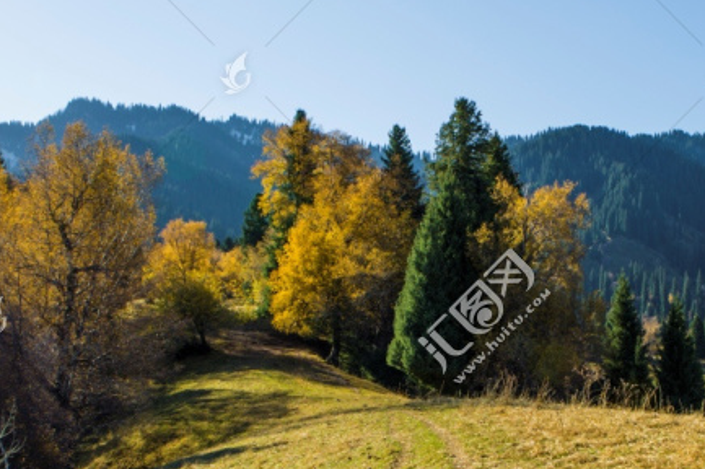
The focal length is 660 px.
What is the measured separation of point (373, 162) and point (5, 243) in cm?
3012

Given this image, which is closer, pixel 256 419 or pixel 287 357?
pixel 256 419

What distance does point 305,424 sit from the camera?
85.0ft

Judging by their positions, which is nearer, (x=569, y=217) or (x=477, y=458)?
(x=477, y=458)

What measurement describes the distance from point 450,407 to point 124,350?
13.6 meters

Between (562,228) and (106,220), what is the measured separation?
2050cm

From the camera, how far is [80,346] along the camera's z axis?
27353 mm

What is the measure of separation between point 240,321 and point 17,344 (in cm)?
3002

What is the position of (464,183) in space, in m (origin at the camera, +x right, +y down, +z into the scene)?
(6.56, -2.86, 37.62)

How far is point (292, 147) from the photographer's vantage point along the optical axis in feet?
173

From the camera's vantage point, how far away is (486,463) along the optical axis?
1364 cm

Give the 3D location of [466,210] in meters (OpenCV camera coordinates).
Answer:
(6.39, -1.25, 36.04)

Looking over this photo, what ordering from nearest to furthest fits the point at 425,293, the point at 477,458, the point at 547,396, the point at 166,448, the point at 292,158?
the point at 477,458 → the point at 547,396 → the point at 166,448 → the point at 425,293 → the point at 292,158

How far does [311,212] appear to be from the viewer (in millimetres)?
44999

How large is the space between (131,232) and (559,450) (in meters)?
21.3

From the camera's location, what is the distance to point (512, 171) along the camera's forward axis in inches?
1807

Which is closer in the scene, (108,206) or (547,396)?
(547,396)

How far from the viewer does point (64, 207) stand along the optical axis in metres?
28.7

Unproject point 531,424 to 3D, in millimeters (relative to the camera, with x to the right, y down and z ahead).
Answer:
(4601, 4873, 16005)

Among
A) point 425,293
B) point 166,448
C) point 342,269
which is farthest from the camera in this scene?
point 342,269

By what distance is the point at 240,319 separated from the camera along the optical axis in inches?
2259

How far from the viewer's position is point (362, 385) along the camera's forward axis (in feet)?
132

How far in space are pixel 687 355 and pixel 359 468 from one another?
46507 mm
